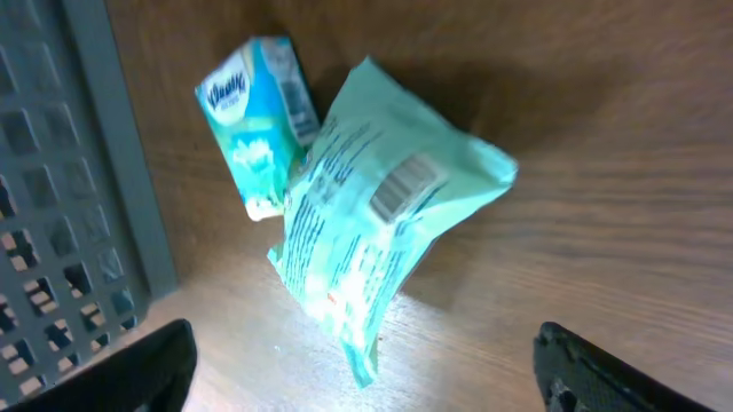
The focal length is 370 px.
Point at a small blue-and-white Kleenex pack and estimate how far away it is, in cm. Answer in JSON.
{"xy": [258, 119], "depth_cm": 16.4}
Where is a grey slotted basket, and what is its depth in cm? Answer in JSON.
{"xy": [69, 172], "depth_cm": 26.0}
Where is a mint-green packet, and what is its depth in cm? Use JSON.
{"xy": [378, 218], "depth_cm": 12.6}
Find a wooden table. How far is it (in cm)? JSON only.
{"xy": [619, 230], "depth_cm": 12.2}
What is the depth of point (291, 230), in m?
0.159
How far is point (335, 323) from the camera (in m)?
0.157
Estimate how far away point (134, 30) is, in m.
0.256
